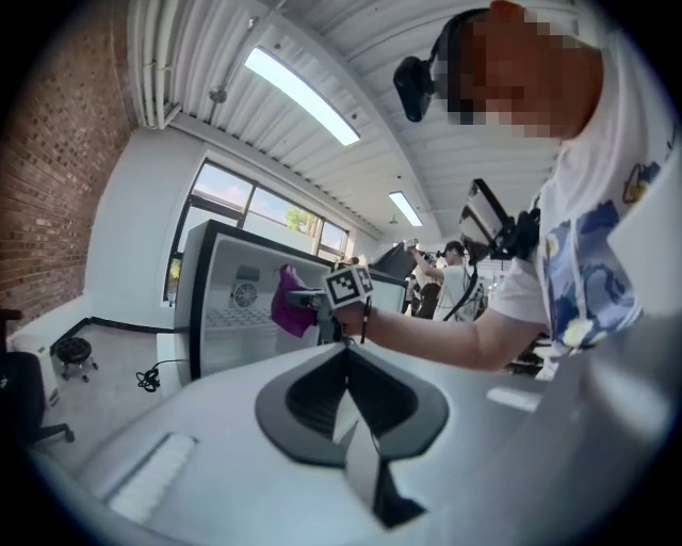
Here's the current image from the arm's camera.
- From the camera's viewpoint, is the surface at (345, 208) closer in than the surface at (271, 160)?
- no
- Estimate the distance from the camera to the surface at (298, 166). (Unit: m)
- 2.19 m
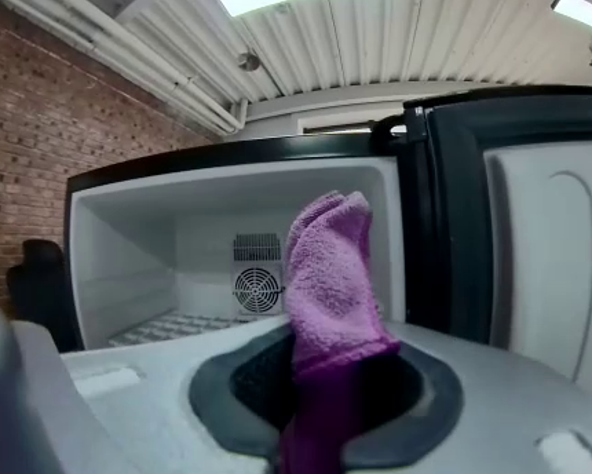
- From the camera's viewpoint, is the surface at (309, 298) closer in than the surface at (340, 172)?
- yes
- Estimate the distance from the camera to the surface at (452, 347). (Unit: m)
- 0.06 m
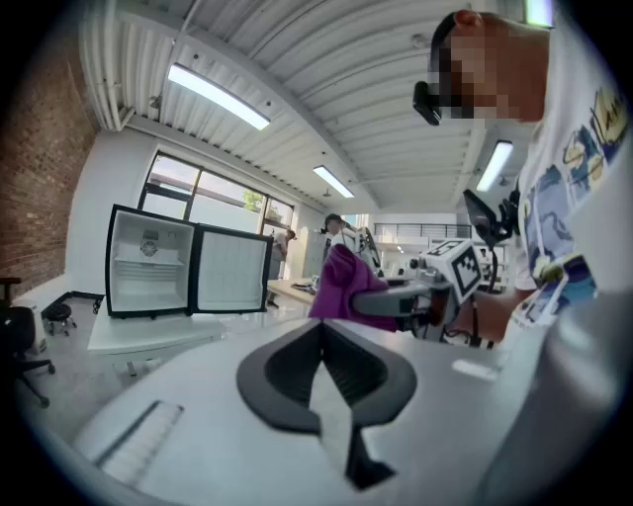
- From the camera's viewpoint, is the surface at (316, 210) closer in than the surface at (214, 217)?
- no
- Estimate the distance from the camera to the surface at (257, 196). (Unit: m)
- 3.20 m
